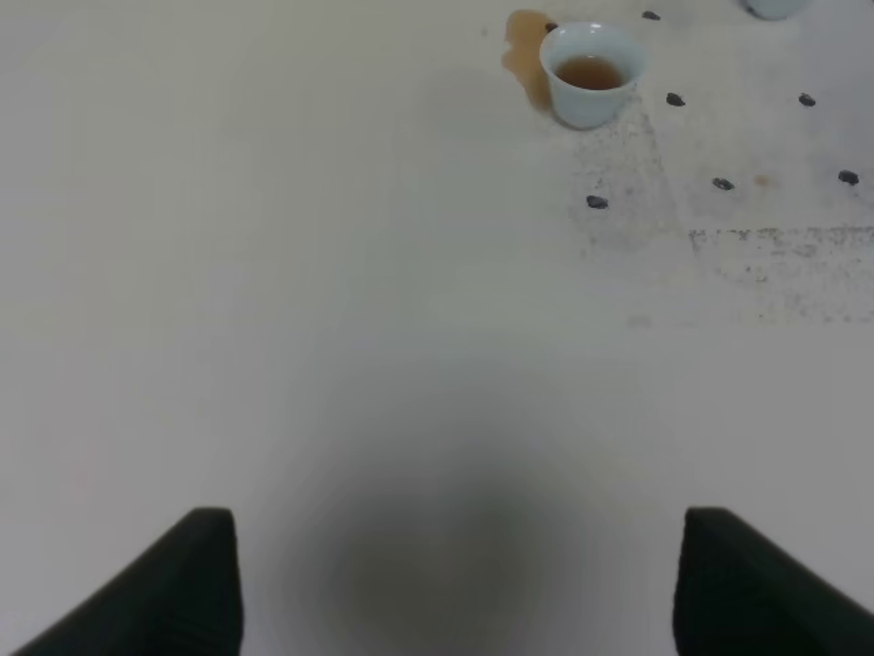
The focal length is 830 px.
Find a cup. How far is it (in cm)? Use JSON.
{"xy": [591, 71], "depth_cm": 47.1}
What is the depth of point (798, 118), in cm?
48.7
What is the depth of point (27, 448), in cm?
35.3
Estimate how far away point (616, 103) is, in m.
0.451
